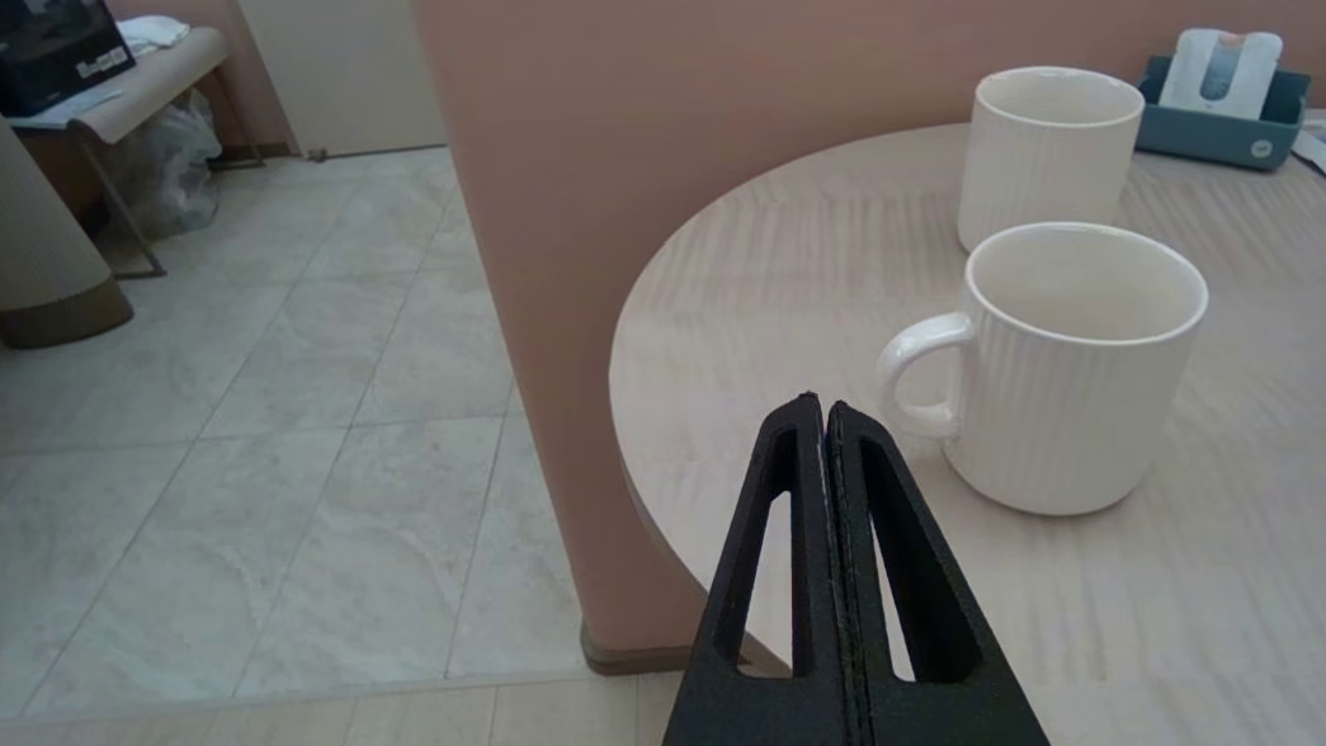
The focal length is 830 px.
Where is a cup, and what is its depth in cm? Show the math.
Position in the image: (1046, 151)
Opposite edges: (965, 150), (1124, 176)
Apparent size = sqrt((1124 - 965)^2 + (176 - 150)^2) = 161 px
Real size ≈ 8.8 cm
Distance = focal length * real size / apparent size = 830 * 8.8 / 161 = 45.4 cm
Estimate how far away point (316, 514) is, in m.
1.263
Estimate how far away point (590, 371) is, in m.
0.789
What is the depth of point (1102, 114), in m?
0.462
